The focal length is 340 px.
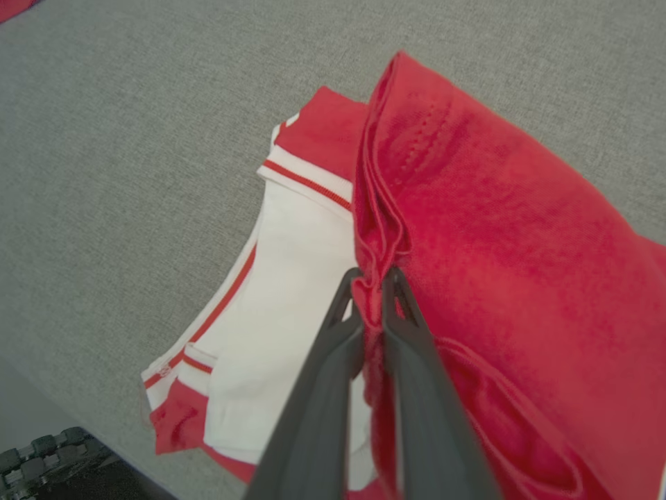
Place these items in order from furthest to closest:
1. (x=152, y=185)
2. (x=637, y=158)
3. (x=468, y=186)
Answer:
1. (x=152, y=185)
2. (x=637, y=158)
3. (x=468, y=186)

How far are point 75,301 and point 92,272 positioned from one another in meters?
0.020

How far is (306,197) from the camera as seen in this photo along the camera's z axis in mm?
156

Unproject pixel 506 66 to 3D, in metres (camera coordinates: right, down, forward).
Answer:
(0.093, -0.099, 0.175)

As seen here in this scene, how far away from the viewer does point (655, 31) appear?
169mm

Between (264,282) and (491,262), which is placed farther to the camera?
(264,282)

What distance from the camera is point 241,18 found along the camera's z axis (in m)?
0.212

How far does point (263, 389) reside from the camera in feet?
0.485

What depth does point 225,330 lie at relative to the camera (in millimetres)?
160

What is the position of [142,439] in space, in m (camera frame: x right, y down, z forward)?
(-0.100, 0.100, 0.185)

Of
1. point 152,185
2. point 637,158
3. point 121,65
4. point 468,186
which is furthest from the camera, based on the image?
point 121,65

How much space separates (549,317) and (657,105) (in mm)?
133

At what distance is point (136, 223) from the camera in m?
0.194

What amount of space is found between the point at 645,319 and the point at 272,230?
15.8cm

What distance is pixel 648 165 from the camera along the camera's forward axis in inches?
5.92

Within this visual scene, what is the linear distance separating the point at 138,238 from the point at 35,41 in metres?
0.180

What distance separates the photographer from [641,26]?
17.1 centimetres

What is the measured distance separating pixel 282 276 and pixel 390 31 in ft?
0.497

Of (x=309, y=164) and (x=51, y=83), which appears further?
(x=51, y=83)

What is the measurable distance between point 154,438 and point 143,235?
0.107 meters

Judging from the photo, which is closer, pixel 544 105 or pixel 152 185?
pixel 544 105

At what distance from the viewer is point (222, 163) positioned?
0.190 meters

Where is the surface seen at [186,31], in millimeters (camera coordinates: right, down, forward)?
(-91, -136, 216)
